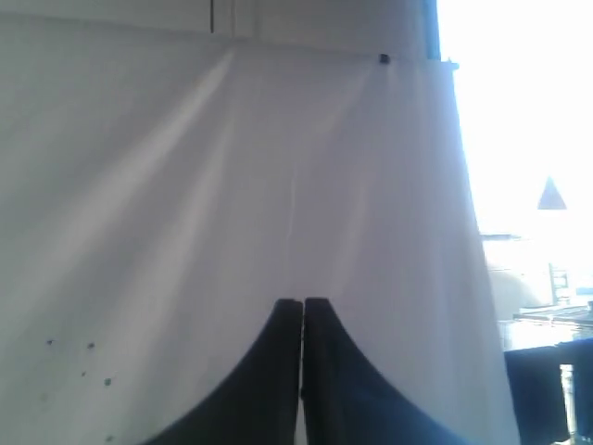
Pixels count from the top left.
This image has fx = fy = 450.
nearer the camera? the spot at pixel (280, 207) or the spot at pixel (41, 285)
spot at pixel (41, 285)
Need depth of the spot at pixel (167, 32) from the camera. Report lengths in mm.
806
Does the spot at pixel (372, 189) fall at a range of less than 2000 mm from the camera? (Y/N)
Y
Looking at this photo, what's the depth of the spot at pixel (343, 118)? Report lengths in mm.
903
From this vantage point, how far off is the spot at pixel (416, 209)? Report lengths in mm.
908
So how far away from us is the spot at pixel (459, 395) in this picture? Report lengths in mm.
847
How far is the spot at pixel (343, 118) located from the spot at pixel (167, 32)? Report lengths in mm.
359
